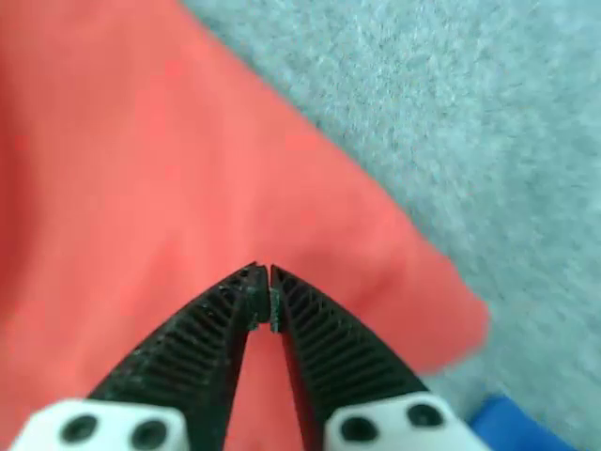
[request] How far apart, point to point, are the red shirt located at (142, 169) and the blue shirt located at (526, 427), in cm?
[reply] 19.4 cm
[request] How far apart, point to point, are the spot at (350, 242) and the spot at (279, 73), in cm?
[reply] 7.3 cm
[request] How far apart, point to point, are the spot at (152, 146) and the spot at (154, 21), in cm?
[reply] 4.5 cm
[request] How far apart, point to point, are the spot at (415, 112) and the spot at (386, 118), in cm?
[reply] 1.2 cm
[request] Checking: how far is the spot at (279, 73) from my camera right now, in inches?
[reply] 6.5 in
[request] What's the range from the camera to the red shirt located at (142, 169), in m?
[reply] 0.163 m
